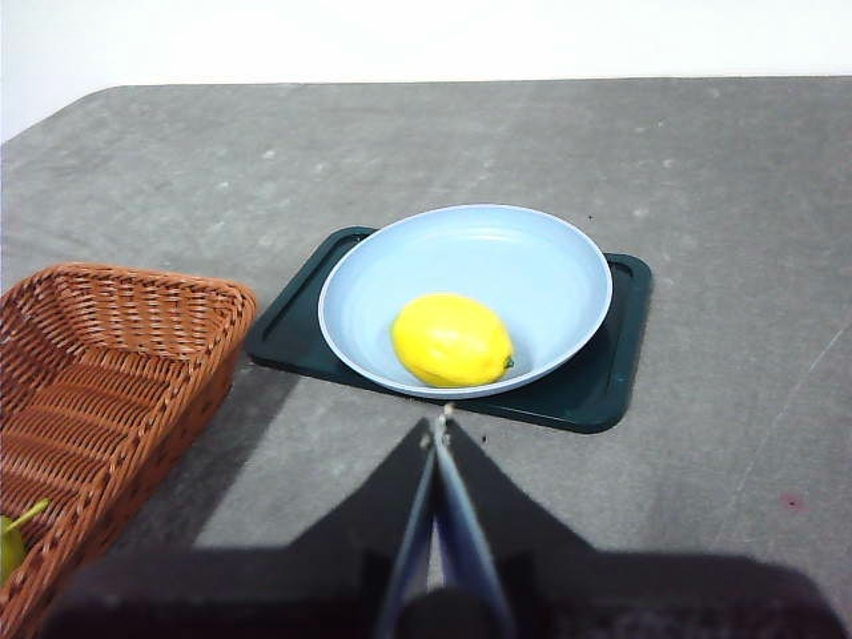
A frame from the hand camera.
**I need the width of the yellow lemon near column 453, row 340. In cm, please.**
Approx. 7.0 centimetres

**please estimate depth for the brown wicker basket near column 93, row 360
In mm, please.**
Approx. 430 millimetres

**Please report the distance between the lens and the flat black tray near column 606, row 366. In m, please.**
Approx. 0.370 metres

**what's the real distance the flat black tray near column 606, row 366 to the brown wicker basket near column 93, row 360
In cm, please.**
Approx. 35.4 centimetres

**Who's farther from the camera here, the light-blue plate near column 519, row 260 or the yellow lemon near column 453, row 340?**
The light-blue plate

